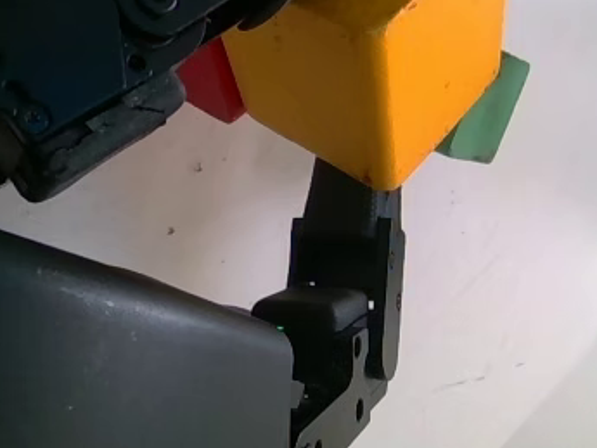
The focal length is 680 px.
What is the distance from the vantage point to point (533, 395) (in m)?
0.695

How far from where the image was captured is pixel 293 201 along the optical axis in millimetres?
283

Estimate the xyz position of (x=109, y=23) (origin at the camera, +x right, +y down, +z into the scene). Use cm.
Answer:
(-2.4, -2.6, 8.3)

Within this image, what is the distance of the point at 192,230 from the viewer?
0.245 metres

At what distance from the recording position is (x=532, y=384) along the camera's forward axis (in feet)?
2.217

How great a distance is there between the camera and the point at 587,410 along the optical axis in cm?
105.1

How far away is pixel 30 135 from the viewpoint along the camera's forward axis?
0.077m

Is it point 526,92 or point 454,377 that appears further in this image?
point 454,377

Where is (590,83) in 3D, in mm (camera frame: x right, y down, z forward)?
(200, -97, 479)

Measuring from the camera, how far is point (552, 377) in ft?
2.367

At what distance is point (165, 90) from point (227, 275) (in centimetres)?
18.4

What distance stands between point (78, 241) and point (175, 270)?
0.046m

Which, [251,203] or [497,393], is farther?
[497,393]

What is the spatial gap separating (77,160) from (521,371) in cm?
60.9

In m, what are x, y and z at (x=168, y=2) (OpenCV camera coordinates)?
(-0.017, -0.029, 0.085)

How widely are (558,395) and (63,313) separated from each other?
111.8 centimetres

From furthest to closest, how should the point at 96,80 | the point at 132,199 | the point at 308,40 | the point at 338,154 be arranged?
the point at 132,199 → the point at 338,154 → the point at 308,40 → the point at 96,80

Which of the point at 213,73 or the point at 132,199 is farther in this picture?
the point at 132,199

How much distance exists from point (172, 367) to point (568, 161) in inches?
18.95

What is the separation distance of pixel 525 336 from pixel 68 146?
572mm

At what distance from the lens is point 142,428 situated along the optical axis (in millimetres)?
75

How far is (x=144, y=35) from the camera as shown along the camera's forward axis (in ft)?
0.282

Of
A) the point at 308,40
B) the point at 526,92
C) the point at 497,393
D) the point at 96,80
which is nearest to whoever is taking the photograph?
the point at 96,80
